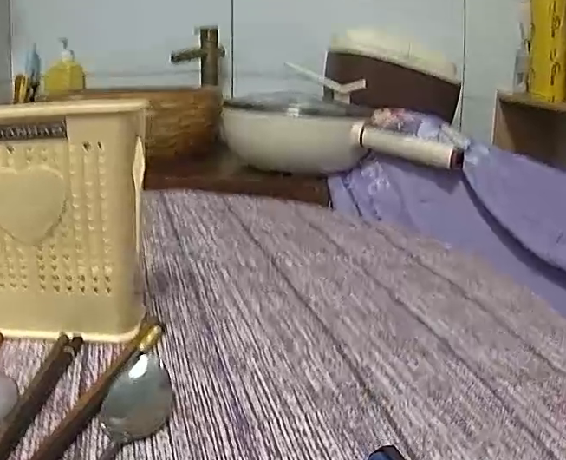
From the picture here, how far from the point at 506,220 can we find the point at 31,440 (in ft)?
2.380

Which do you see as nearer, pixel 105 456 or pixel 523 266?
pixel 105 456

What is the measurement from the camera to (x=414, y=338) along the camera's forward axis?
376mm

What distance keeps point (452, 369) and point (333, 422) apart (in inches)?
4.36

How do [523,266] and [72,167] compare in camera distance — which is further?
[523,266]

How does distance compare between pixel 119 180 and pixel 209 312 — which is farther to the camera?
pixel 209 312

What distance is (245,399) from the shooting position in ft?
0.937

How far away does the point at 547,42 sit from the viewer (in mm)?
1094

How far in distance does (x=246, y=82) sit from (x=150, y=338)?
1.051 metres

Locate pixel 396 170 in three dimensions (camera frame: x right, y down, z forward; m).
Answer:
(0.193, -0.101, 0.883)

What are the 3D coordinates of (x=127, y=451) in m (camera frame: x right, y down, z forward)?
(-0.072, 0.106, 0.231)

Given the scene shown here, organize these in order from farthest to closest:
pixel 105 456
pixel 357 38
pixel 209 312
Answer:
1. pixel 357 38
2. pixel 209 312
3. pixel 105 456

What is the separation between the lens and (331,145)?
35.15 inches

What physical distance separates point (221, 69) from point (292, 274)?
3.032 feet

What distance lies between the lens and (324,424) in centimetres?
26.7

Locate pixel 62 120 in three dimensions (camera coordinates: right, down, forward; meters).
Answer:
(-0.124, -0.066, 0.286)

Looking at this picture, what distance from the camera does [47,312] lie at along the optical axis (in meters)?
0.323

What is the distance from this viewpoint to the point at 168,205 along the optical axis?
2.273 ft

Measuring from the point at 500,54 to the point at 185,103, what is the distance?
0.866 m

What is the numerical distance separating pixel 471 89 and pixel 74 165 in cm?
123.4

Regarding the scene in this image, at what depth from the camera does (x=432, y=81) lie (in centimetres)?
106.7

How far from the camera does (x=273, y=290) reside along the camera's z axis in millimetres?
441

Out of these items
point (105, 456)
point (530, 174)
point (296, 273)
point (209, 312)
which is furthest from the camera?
point (530, 174)
